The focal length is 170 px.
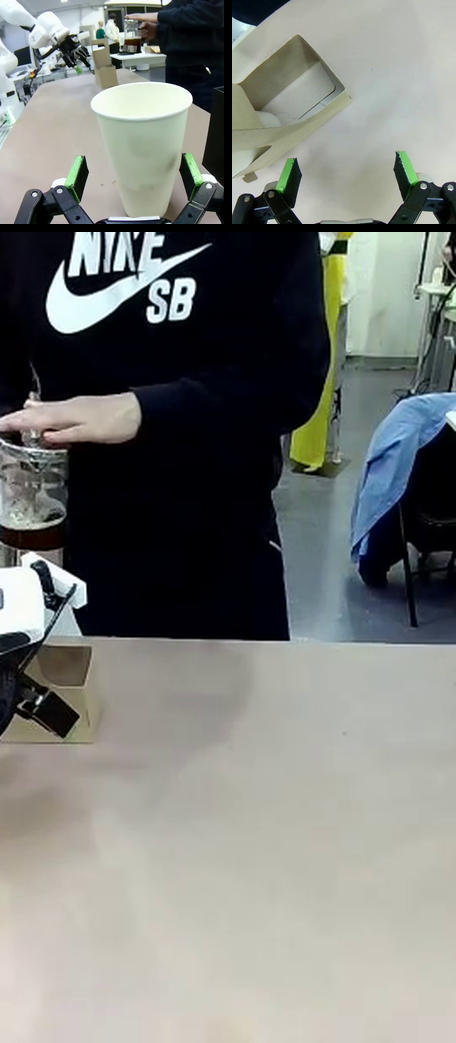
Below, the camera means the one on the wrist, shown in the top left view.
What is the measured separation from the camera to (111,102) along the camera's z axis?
0.17 meters

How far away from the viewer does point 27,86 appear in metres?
2.20

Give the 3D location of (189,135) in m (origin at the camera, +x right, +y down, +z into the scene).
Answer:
(0.173, 0.052, 0.351)

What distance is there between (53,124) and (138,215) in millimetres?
400

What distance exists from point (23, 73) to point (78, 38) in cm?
231.1

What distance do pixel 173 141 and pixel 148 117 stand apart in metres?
0.03

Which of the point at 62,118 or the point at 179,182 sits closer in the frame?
the point at 179,182

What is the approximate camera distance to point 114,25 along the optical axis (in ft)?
13.47

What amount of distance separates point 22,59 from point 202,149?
3.42 metres

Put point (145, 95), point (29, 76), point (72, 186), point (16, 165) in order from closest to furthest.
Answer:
1. point (72, 186)
2. point (145, 95)
3. point (16, 165)
4. point (29, 76)

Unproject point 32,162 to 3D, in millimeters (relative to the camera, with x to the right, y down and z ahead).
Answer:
(-178, 110, 337)

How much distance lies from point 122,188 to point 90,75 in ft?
3.25

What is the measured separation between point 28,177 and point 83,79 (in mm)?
796

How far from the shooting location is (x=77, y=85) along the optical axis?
91.0cm

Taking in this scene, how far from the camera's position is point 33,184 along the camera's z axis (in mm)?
275

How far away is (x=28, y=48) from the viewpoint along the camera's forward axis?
108.42 inches

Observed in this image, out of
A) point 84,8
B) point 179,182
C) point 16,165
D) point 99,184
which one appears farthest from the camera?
point 84,8

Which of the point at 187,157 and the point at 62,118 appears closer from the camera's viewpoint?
the point at 187,157

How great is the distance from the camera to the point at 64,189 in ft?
0.30

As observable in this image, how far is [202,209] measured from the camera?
67mm

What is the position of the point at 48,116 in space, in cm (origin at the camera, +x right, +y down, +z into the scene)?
(-22.0, 1.5, 56.3)

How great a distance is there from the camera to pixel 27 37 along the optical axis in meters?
5.50

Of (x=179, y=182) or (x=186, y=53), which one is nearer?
(x=179, y=182)
